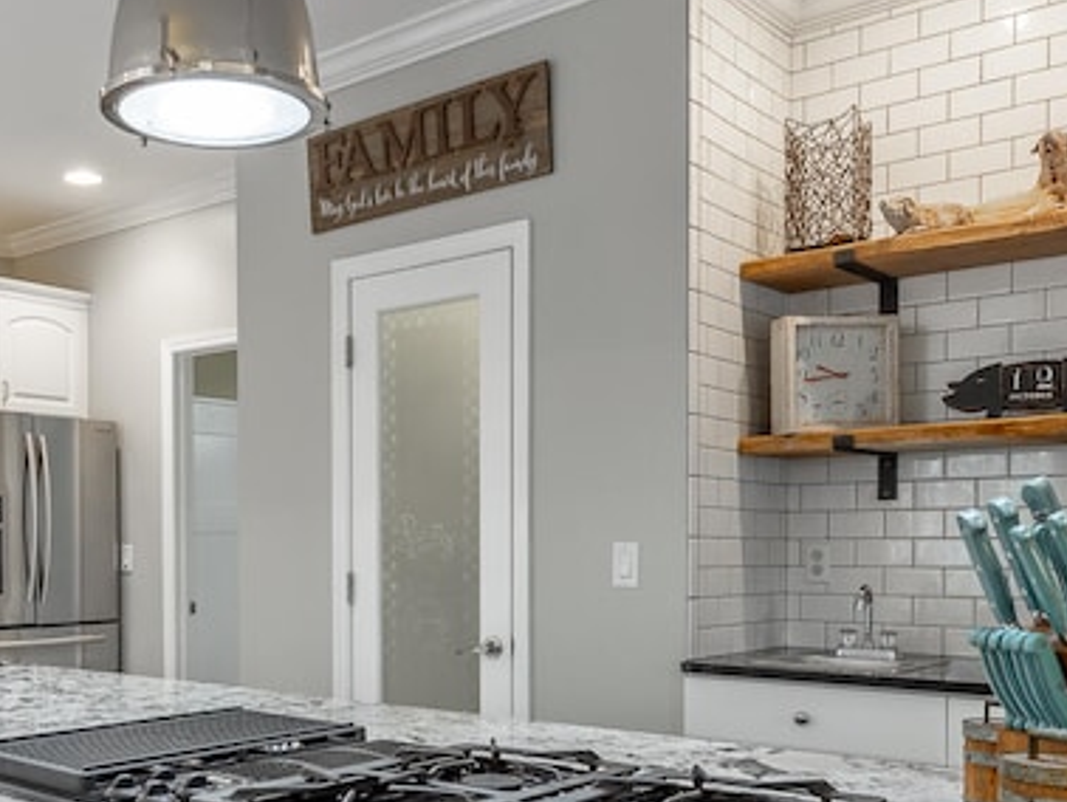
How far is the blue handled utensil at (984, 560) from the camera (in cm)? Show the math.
Endpoints: (967, 509), (1007, 626)
True size ~ 11.1 cm
Size in pixels = sqrt((1007 - 967)**2 + (626 - 509)**2) = 124 px
Focal length ~ 1360 px
Distance from the camera = focal length * true size / size in pixels = 1360 * 11.1 / 124 = 121.7 cm
